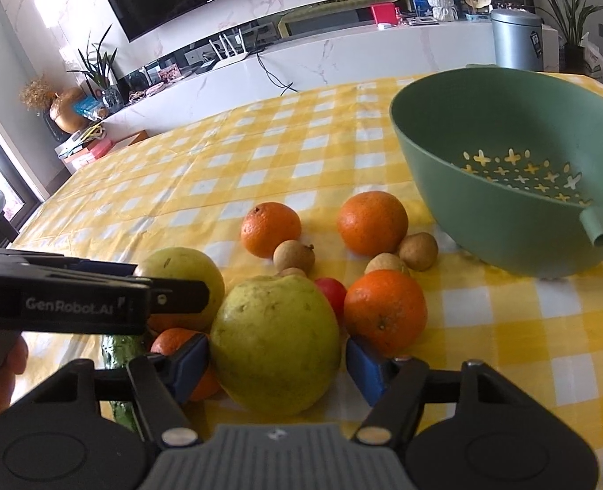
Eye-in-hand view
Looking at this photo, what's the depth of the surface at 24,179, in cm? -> 199.1 cm
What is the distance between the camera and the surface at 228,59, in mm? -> 1629 mm
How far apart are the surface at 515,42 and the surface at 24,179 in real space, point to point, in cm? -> 335.8 cm
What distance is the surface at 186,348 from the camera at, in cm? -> 11.1 cm
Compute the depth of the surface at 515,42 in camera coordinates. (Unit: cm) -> 100.4 cm
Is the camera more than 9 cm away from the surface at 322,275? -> Yes
